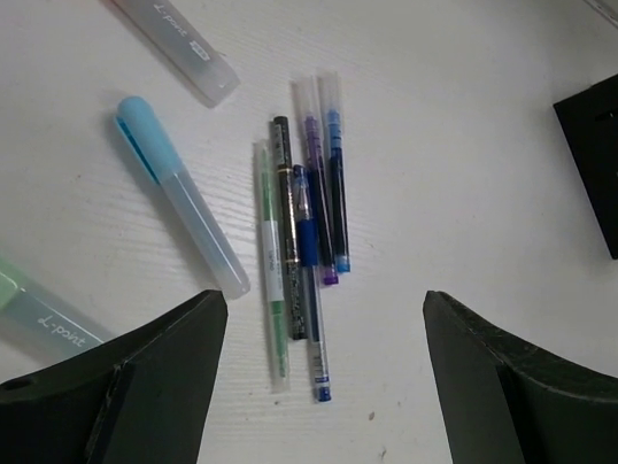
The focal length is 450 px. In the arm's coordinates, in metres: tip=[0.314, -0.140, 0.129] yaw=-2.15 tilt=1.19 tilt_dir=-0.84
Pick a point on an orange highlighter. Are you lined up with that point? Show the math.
Orange highlighter: pixel (160, 22)
Going straight down, the gripper lands at: (214, 322)
Gap right in the picture ≈ -0.044 m
Gap up in the picture ≈ 0.167 m
Picture right, in the arm's axes = (cos(yaw), sin(yaw)) = (cos(-2.15), sin(-2.15)) = (-0.547, -0.837)
Picture up, in the arm's axes = (-sin(yaw), cos(yaw)) = (0.837, -0.547)
Move = gap right × picture right + gap up × picture up = -0.044 × (-0.547, -0.837) + 0.167 × (0.837, -0.547) = (0.164, -0.055) m
Target = tip + move = (0.314, -0.140) + (0.164, -0.055) = (0.478, -0.195) m
Distance to move = √(0.164² + (-0.055)²) = 0.173 m
Lined up (within 0.02 m)? 0.173 ≥ 0.02, so no
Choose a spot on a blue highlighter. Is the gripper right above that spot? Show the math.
Blue highlighter: pixel (183, 194)
Going straight down, the gripper lands at: (214, 322)
Gap right in the picture ≈ -0.025 m
Gap up in the picture ≈ 0.065 m
Picture right, in the arm's axes = (cos(yaw), sin(yaw)) = (cos(-2.15), sin(-2.15)) = (-0.547, -0.837)
Picture up, in the arm's axes = (-sin(yaw), cos(yaw)) = (0.837, -0.547)
Move = gap right × picture right + gap up × picture up = -0.025 × (-0.547, -0.837) + 0.065 × (0.837, -0.547) = (0.068, -0.015) m
Target = tip + move = (0.314, -0.140) + (0.068, -0.015) = (0.382, -0.155) m
Distance to move = √(0.068² + (-0.015)²) = 0.070 m
Lined up (within 0.02 m)? 0.070 ≥ 0.02, so no
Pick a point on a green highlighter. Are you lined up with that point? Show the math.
Green highlighter: pixel (28, 306)
Going straight down, the gripper lands at: (214, 322)
Gap right in the picture ≈ -0.086 m
Gap up in the picture ≈ 0.004 m
Picture right, in the arm's axes = (cos(yaw), sin(yaw)) = (cos(-2.15), sin(-2.15)) = (-0.547, -0.837)
Picture up, in the arm's axes = (-sin(yaw), cos(yaw)) = (0.837, -0.547)
Move = gap right × picture right + gap up × picture up = -0.086 × (-0.547, -0.837) + 0.004 × (0.837, -0.547) = (0.050, 0.070) m
Target = tip + move = (0.314, -0.140) + (0.050, 0.070) = (0.364, -0.070) m
Distance to move = √(0.050² + 0.070²) = 0.086 m
Lined up (within 0.02 m)? 0.086 ≥ 0.02, so no
